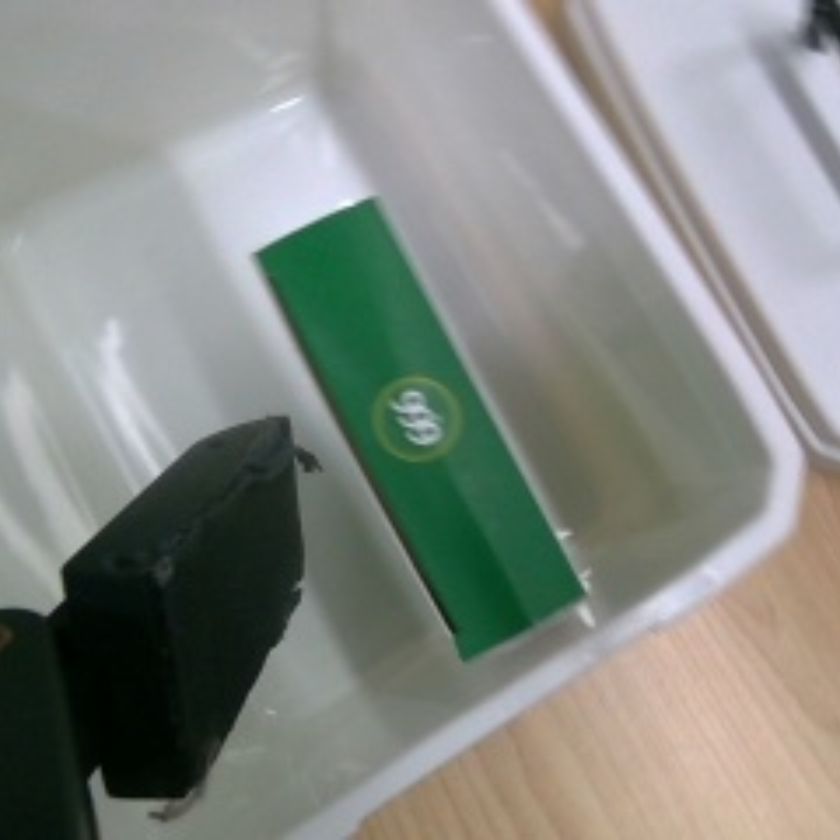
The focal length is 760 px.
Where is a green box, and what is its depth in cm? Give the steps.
Pixel: (418, 425)
Edge pixels: (313, 226), (526, 628)
Apparent span = √((526 - 313)² + (628 - 226)²) = 455 px
True span ≈ 8.9 cm
Depth = focal length · true span / apparent span = 760 · 8.9 / 455 = 14.9 cm
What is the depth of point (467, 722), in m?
0.16
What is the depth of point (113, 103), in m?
0.27
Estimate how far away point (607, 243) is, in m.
0.20
